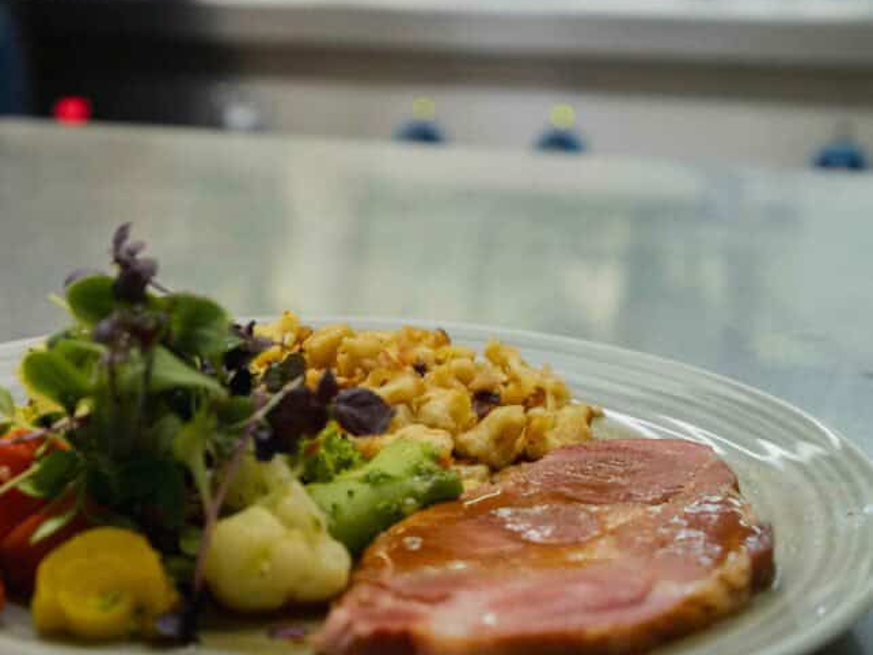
(1) Does the cauliflower floret located at (276, 555) measure wider than 2 centimeters across? Return JSON.
Solution: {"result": true}
(2) I'm trying to figure out if the microgreen garnish or the pile of spaetzle is closer to the camera. Which? Return JSON.
Solution: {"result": "microgreen garnish"}
